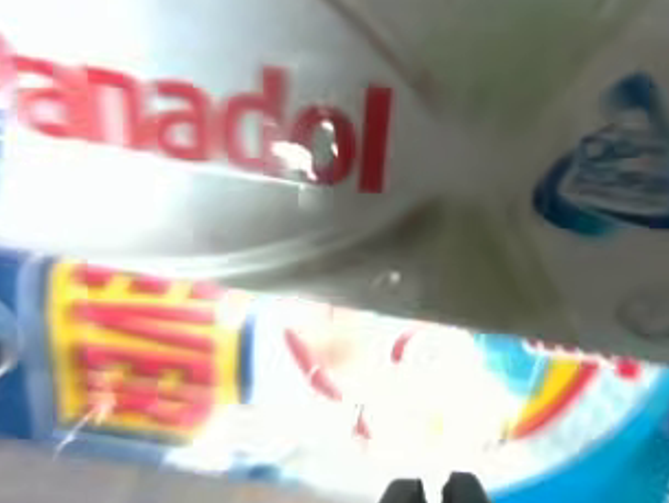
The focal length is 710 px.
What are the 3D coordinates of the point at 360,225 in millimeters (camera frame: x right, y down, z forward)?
(3, -3, 84)

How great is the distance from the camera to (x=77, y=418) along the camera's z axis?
5.88 inches

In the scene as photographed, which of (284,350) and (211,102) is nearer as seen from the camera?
(211,102)

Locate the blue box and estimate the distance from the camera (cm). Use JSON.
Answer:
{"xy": [178, 348], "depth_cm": 13.7}

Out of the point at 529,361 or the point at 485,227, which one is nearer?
the point at 485,227

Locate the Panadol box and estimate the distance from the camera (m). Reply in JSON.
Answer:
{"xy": [461, 141], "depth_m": 0.077}

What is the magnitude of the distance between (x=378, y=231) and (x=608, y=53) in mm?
32

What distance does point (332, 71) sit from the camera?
0.251 ft

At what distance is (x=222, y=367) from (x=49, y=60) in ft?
0.23

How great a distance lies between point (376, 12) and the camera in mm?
74

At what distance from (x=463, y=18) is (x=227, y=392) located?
90 mm

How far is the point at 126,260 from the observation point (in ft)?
0.32

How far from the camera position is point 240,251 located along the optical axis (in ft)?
0.30

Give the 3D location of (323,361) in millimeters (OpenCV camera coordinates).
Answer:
(-2, 20, 132)

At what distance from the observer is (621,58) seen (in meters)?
0.07

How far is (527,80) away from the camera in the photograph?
7.3cm

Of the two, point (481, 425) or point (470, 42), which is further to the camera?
point (481, 425)

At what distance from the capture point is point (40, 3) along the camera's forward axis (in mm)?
82

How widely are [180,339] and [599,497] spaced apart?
0.279 feet
